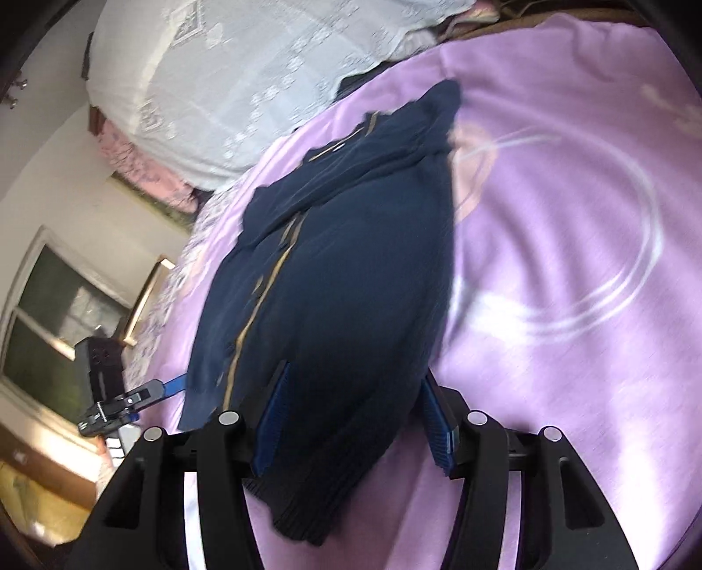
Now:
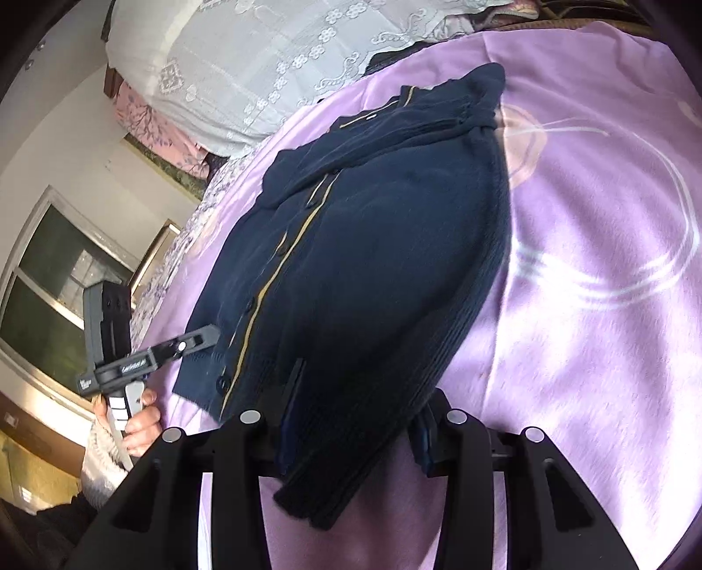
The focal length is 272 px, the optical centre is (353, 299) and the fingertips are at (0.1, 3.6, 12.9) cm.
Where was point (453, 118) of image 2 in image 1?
[406, 148]
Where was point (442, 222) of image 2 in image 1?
[390, 265]
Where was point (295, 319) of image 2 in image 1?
[270, 362]
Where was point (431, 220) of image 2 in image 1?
[380, 264]
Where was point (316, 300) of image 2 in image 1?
[286, 346]
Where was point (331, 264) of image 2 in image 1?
[296, 309]
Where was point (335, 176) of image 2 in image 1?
[304, 215]
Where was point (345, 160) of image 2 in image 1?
[311, 199]
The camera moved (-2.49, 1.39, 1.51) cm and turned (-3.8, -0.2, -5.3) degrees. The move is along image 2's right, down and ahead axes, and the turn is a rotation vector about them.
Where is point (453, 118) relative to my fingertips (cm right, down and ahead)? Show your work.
Same point in image 1: (406, 148)
Lens distortion: too large to triangulate
Depth ≈ 18.9 cm
Right of the camera ≈ 8.8 cm
Down from the camera ≈ -16.1 cm
Offset = (right, down, depth) - fingertips = (8.8, -16.1, 18.9) - (0.1, 3.6, 12.9) = (8.7, -19.7, 6.0) cm
Between the fingers? no
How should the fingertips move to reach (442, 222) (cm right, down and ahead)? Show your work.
Same point in image 1: (390, 265)
Lens distortion: too large to triangulate
Depth ≈ 14.2 cm
Right of the camera ≈ 5.0 cm
Down from the camera ≈ -4.4 cm
Offset = (right, down, depth) - fingertips = (5.0, -4.4, 14.2) - (0.1, 3.6, 12.9) = (4.9, -8.0, 1.3) cm
Between the fingers? no
